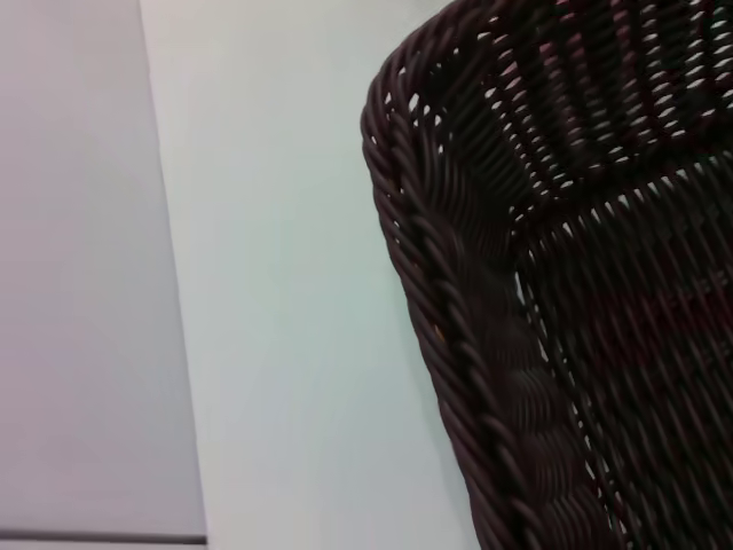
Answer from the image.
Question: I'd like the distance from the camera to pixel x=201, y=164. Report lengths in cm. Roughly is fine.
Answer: about 48 cm

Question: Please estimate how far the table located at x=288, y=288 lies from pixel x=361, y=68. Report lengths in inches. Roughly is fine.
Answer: about 6 in

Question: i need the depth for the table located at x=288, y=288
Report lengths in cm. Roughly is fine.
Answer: about 41 cm

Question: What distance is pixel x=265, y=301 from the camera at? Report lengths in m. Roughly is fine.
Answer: about 0.42 m

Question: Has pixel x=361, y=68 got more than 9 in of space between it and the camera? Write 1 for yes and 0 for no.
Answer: 1

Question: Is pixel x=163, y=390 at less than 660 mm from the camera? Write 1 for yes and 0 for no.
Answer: 1

